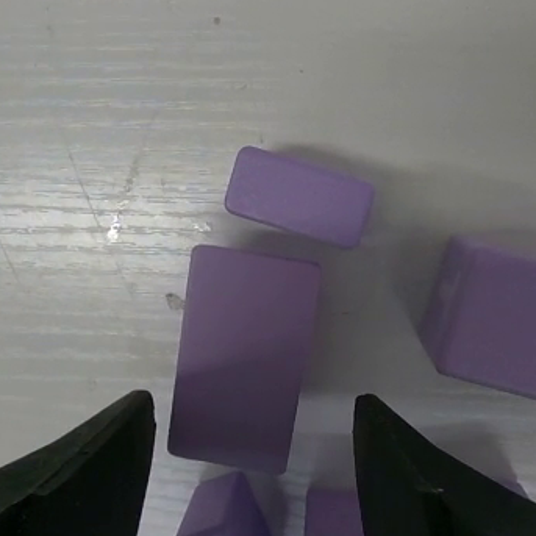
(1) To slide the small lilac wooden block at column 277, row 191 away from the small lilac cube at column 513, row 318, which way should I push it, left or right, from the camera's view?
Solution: left
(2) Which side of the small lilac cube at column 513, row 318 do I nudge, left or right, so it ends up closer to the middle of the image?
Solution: right
